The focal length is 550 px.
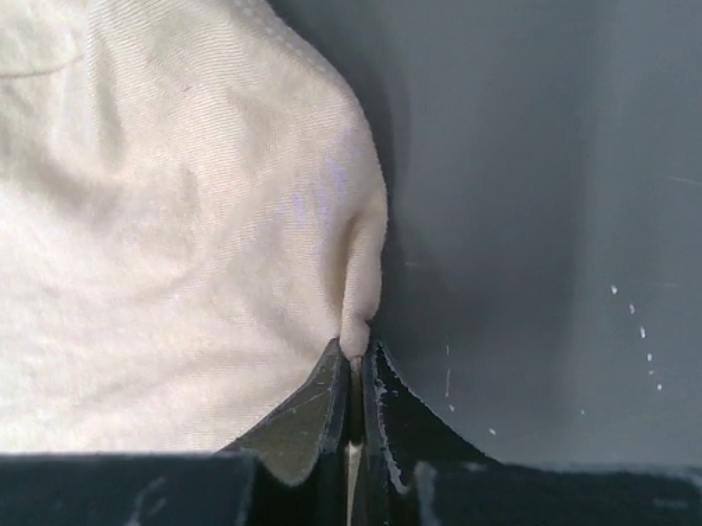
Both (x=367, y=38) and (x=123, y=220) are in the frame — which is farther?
(x=123, y=220)

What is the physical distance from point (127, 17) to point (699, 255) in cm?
15.2

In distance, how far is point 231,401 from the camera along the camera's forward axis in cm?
16.7

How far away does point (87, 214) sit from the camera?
17.1 cm

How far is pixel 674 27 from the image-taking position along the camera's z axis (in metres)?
0.11

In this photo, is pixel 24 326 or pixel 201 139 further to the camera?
pixel 24 326

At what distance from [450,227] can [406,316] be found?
0.088ft

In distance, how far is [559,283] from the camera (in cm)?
13.0

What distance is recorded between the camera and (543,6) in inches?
4.73

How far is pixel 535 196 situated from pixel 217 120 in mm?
83

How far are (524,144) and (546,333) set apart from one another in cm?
4.7

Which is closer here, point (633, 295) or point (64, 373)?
point (633, 295)

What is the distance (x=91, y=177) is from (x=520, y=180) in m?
0.12

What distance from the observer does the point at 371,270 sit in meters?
0.14

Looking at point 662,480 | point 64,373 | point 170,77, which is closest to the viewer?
point 662,480

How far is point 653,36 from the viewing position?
114mm

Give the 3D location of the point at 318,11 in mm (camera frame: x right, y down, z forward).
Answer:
(-8, -63, 137)

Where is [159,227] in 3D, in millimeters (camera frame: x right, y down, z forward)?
(-55, -10, 161)

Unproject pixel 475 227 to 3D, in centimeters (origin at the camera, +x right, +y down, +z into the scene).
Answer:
(3.1, -0.9, 13.4)

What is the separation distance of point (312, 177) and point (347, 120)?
17 mm

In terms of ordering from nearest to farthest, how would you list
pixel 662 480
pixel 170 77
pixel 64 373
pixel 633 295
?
pixel 662 480 < pixel 633 295 < pixel 170 77 < pixel 64 373

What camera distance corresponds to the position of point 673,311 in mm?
122

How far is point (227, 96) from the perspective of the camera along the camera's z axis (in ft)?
0.47
